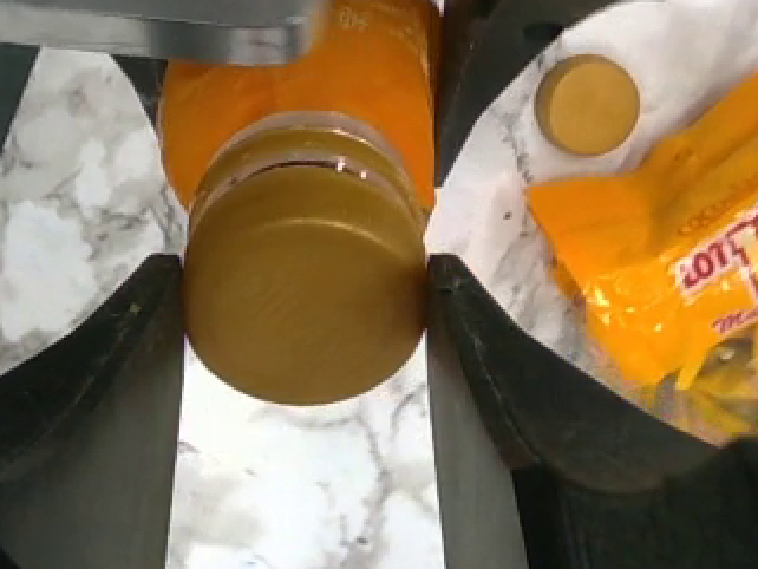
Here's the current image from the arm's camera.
- If you use the orange juice bottle as a reference, is the golden cap located at column 589, row 95 on the left or the right in the photo?
- right
- With the orange juice bottle as the destination, does the golden cap located at column 589, row 95 travel closer to the camera or farther from the camera?
- closer
